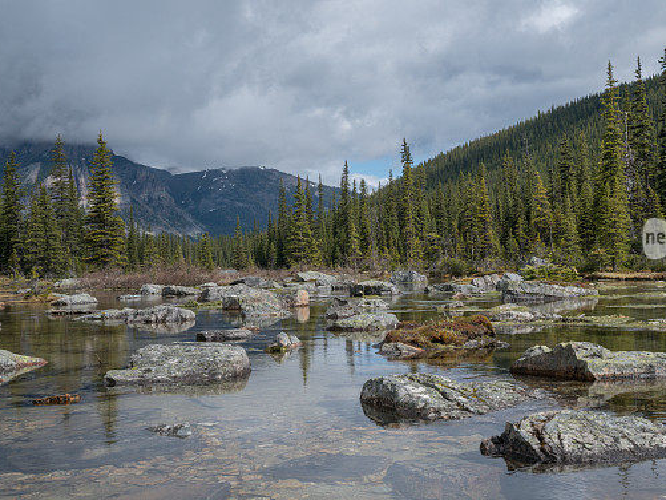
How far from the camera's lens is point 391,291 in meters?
51.0

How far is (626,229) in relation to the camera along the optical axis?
5641cm

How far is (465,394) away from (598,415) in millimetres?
2795

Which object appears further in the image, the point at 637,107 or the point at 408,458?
the point at 637,107

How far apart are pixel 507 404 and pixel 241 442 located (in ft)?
15.7

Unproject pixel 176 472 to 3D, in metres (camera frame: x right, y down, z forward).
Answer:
(-1.97, 2.86, 7.43)

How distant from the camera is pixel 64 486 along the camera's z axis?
7.13m

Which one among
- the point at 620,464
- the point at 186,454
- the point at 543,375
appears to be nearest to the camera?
the point at 620,464

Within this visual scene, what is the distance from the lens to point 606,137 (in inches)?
2590

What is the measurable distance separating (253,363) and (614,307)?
64.9ft

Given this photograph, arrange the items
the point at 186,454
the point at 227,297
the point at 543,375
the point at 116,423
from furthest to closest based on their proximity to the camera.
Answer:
the point at 227,297 → the point at 543,375 → the point at 116,423 → the point at 186,454

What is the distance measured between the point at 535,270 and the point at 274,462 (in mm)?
46146

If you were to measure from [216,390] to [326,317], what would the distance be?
16344mm

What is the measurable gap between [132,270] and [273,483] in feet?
254

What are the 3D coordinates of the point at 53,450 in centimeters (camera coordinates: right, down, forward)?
(-399, 291, 863)

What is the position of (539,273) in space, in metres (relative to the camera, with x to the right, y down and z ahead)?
(19.44, 2.22, 49.32)

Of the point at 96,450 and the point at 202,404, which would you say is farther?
the point at 202,404

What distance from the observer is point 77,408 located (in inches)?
441

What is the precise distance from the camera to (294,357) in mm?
16940

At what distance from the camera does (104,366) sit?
1610 centimetres

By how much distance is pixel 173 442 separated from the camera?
347 inches

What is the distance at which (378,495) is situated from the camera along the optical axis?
635 cm
